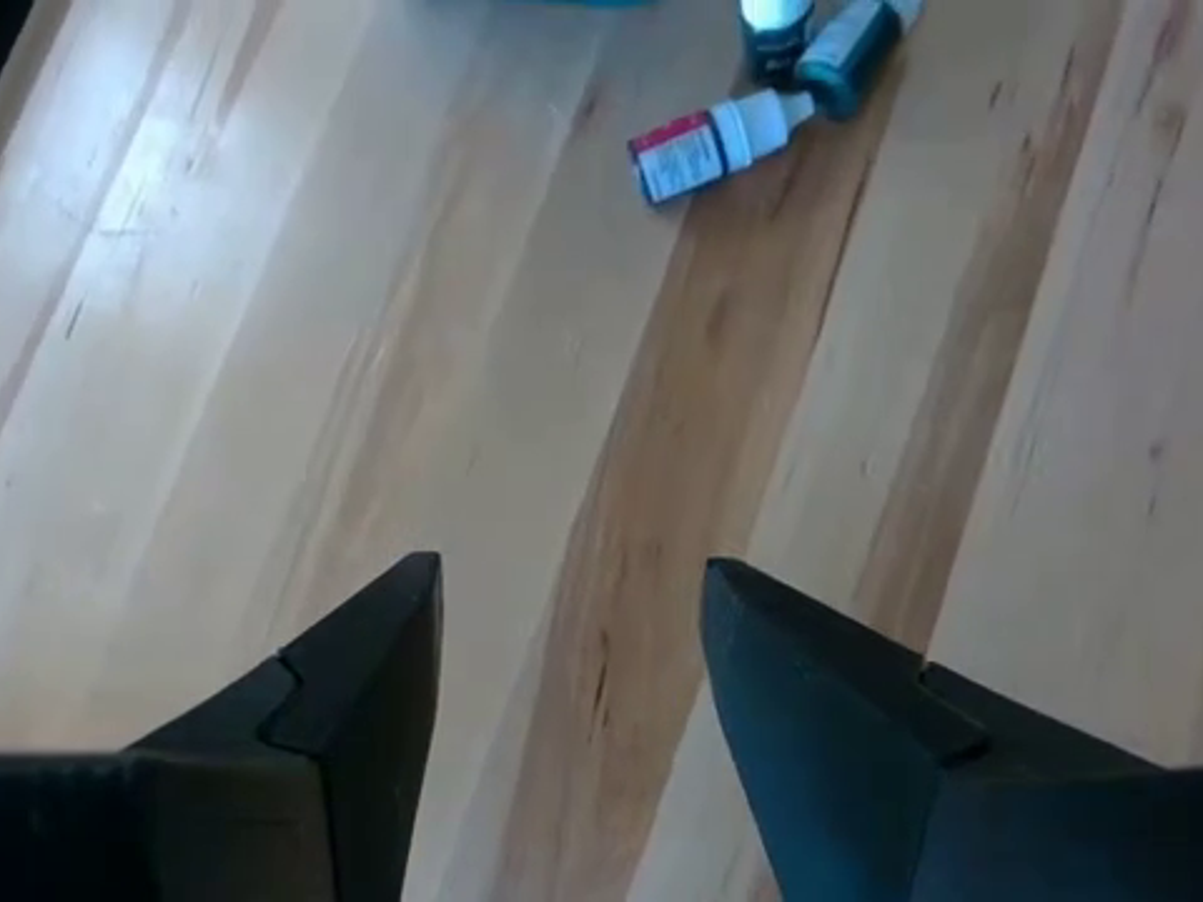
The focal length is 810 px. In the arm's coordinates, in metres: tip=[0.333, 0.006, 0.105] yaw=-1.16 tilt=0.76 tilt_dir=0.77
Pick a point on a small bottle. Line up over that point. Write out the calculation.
Small bottle: at (725, 136)
Going straight down, the gripper lands at: (683, 667)
Offset right in the image ≈ 0.024 m
Offset up in the image ≈ 0.130 m
Image right, in the arm's axes = (cos(yaw), sin(yaw)) = (cos(-1.16), sin(-1.16)) = (0.399, -0.917)
Image up, in the arm's axes = (-sin(yaw), cos(yaw)) = (0.917, 0.399)
Move = offset right * image right + offset up * image up = 0.024 * (0.399, -0.917) + 0.130 * (0.917, 0.399) = (0.129, 0.030) m
New position = tip + move = (0.333, 0.006) + (0.129, 0.030) = (0.462, 0.036) m
Length of the move = sqrt(0.129^2 + 0.030^2) = 0.132 m
Lined up before the move (within 0.02 m)? 0.132 >= 0.02, so no
